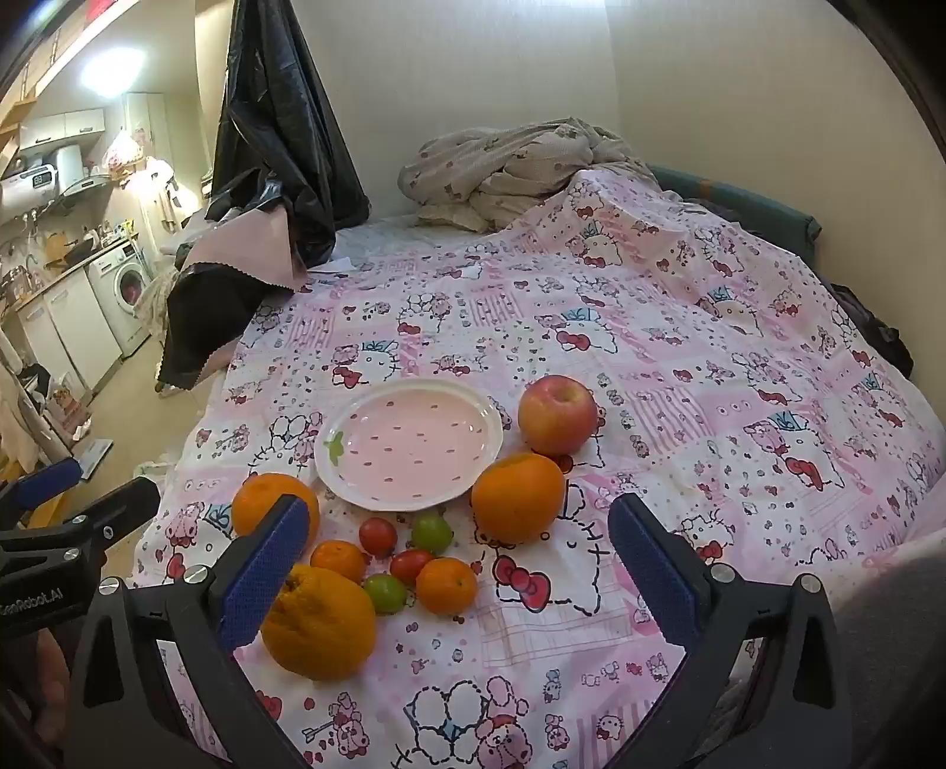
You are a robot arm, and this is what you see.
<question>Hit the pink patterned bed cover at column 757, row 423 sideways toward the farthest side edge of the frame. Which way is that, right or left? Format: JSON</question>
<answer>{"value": "left"}</answer>
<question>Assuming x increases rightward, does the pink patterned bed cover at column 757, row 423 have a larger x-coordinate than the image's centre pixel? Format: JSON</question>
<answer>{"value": "yes"}</answer>
